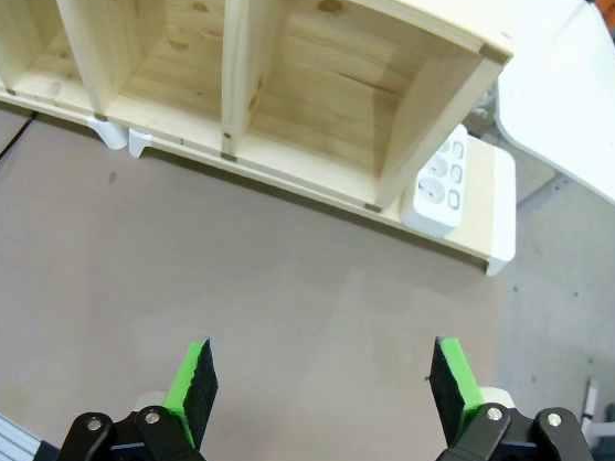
The camera is separated from the white power strip seen at (442, 184) by 19.4 inches.
The distance from the spot at pixel (369, 289) to the white power strip seen at (442, 184) is 6.6 inches.
In the comparison between the spot at pixel (598, 119) and the spot at pixel (340, 303), the closer to the camera is the spot at pixel (340, 303).
In this image, the depth of the spot at pixel (109, 161) is roughly 20.3 inches.
Behind the spot at pixel (89, 376), at a greater camera distance, sits the spot at pixel (369, 289), by 4.4 inches.
The camera sees the spot at pixel (487, 34) at a depth of 9.5 inches.
The spot at pixel (156, 238) has a depth from the camera of 19.3 inches.
Going straight from the spot at pixel (340, 303) to the spot at pixel (89, 376) covers 12.9 inches.
